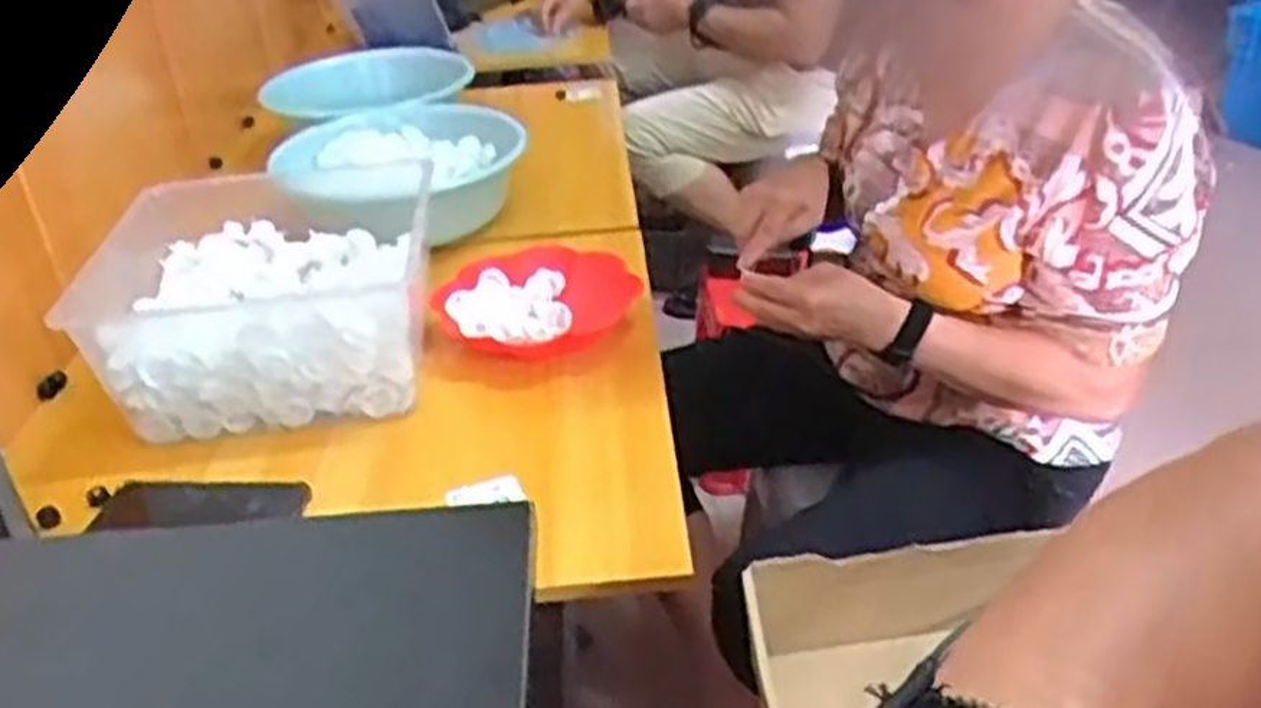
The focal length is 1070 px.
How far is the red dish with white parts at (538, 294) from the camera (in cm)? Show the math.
Edges: (440, 325), (641, 278)
Real size ≈ 20.7 cm
Size in the image = sqrt((641 - 440)^2 + (325 - 278)^2) = 206 px
Depth = focal length * real size / size in the image = 1070 * 20.7 / 206 = 107.5 cm
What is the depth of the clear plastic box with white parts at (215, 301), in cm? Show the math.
Edges: (46, 321), (426, 286)
Real size ≈ 37.5 cm
Size in the image = sqrt((426 - 46)^2 + (321 - 286)^2) = 382 px
Depth = focal length * real size / size in the image = 1070 * 37.5 / 382 = 105.0 cm
